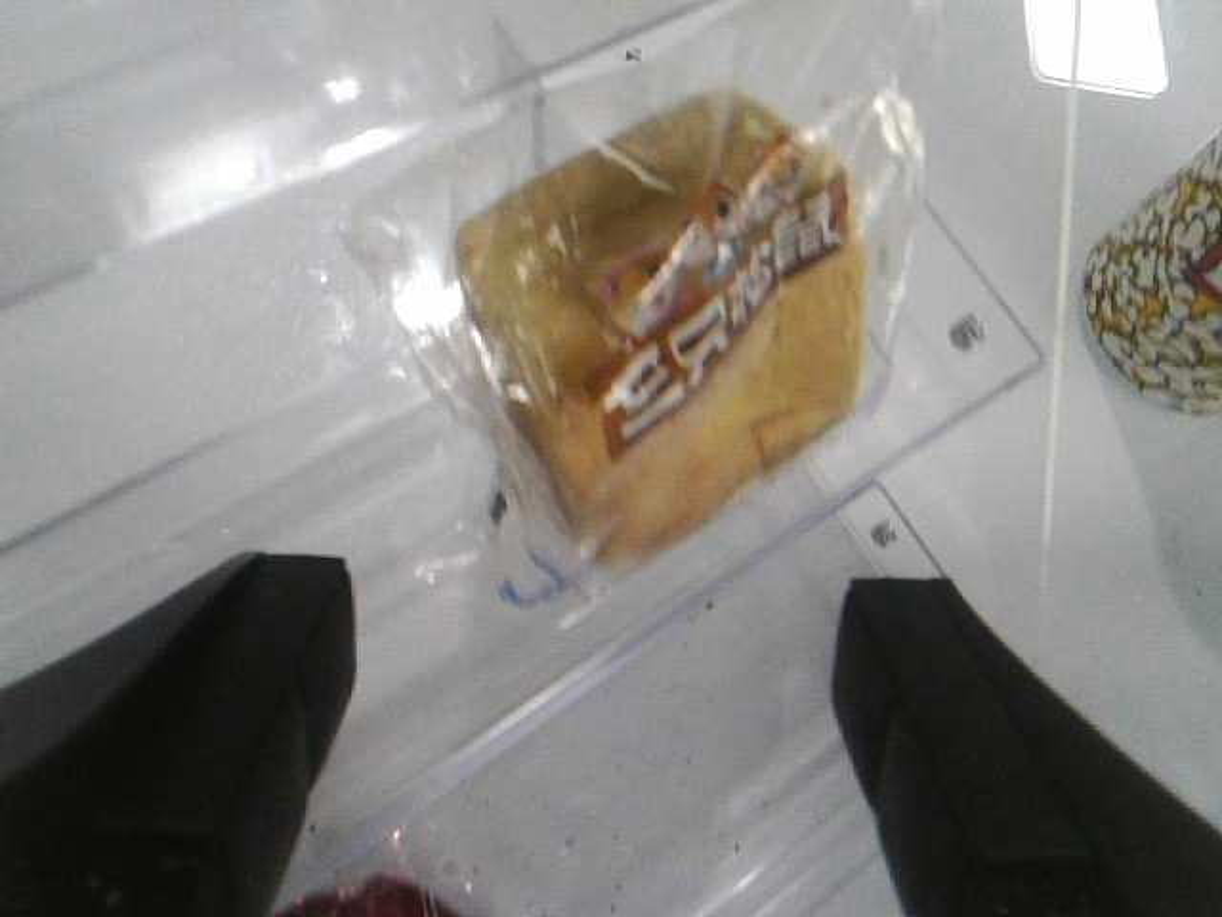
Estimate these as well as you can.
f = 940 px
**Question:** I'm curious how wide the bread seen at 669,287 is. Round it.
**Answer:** 3 inches.

